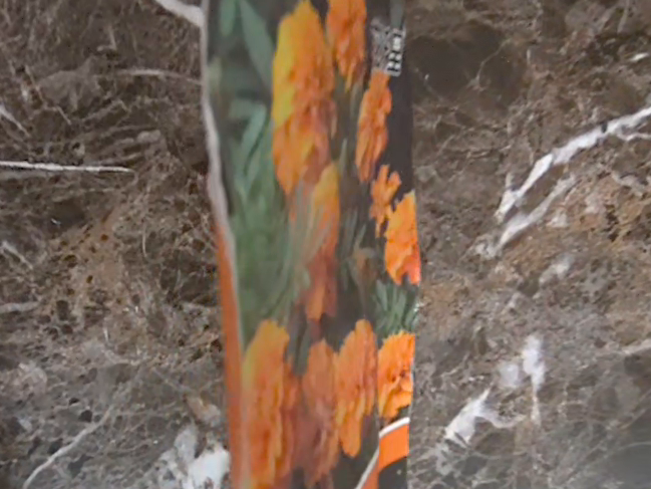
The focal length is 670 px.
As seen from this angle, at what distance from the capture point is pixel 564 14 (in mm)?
241

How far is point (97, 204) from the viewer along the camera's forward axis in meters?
0.197

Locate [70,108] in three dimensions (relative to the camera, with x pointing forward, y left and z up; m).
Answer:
(0.197, 0.076, 0.037)

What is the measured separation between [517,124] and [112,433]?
0.160m

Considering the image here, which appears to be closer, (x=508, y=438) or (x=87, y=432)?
(x=87, y=432)

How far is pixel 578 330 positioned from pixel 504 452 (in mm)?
46

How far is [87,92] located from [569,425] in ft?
0.616

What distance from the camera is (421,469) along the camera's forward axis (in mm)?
223

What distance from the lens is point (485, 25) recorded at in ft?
0.767

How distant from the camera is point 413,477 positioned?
0.222 metres

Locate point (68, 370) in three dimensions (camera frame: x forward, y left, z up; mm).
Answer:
(192, 78, -35)

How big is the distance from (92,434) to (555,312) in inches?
6.17

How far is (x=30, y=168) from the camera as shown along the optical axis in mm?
193

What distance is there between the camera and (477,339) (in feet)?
0.754

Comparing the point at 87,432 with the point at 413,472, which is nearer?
the point at 87,432

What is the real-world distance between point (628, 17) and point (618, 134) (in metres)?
0.036

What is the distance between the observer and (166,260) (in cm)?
20.1

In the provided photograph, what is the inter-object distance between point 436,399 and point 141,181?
11.6 centimetres

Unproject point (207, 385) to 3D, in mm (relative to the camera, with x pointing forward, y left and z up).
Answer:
(204, 37, -41)

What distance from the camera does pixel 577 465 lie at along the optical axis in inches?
9.38
